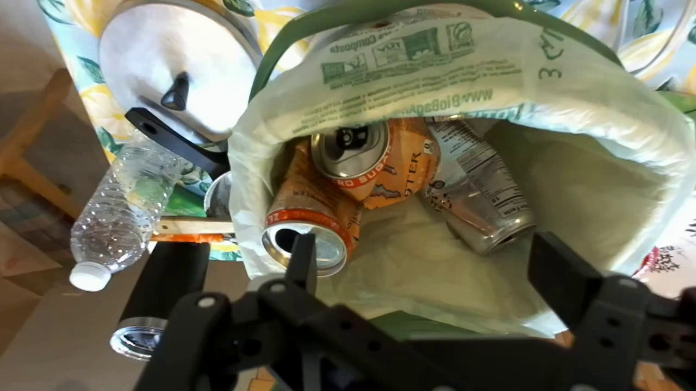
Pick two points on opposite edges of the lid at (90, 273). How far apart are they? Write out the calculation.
Actual size ~ 2.6 cm
Edges: (85, 290), (94, 262)
Size in pixels = sqrt((94 - 85)**2 + (290 - 262)**2) = 29 px
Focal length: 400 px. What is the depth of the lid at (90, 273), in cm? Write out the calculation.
Depth = focal length * actual size / size in pixels = 400 * 2.6 / 29 = 35.9 cm
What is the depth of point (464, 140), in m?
0.361
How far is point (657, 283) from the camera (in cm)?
64.3
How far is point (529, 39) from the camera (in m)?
0.208
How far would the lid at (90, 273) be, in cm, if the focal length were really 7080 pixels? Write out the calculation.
Depth = focal length * actual size / size in pixels = 7080 * 2.6 / 29 = 634.8 cm
